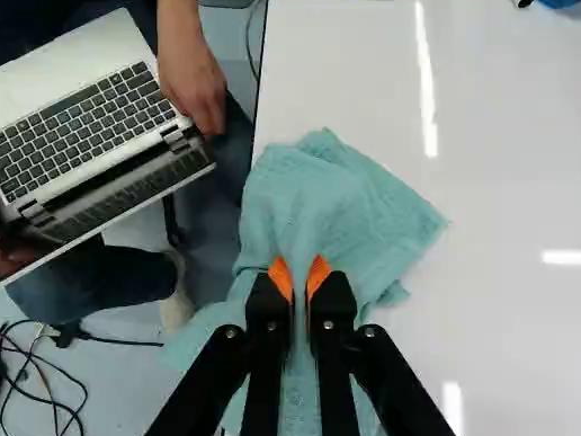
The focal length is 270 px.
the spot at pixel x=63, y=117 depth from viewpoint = 408 millimeters
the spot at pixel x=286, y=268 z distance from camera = 148 millimeters
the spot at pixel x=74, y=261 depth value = 429 millimeters
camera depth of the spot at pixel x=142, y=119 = 420 millimeters
